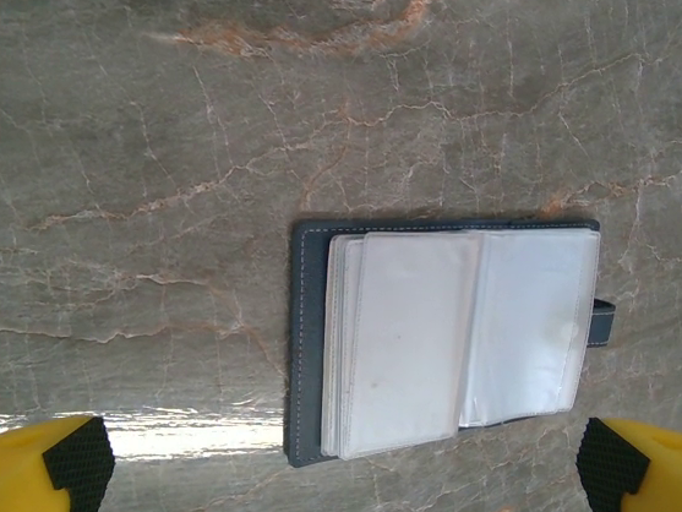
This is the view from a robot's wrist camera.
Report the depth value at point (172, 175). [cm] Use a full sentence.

The camera is separated from point (172, 175) by 16.3 cm.

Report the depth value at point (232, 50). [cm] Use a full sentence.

The camera is separated from point (232, 50) by 16.2 cm.

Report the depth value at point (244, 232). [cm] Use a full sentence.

The camera is separated from point (244, 232) by 17.7 cm.

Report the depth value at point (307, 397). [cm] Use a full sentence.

The camera is separated from point (307, 397) by 19.7 cm.

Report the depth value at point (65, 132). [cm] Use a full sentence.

The camera is separated from point (65, 132) by 14.9 cm.

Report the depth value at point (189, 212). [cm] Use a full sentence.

The camera is separated from point (189, 212) by 16.8 cm.

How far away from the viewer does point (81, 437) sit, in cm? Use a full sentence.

In camera coordinates, point (81, 437) has a depth of 8.4 cm.

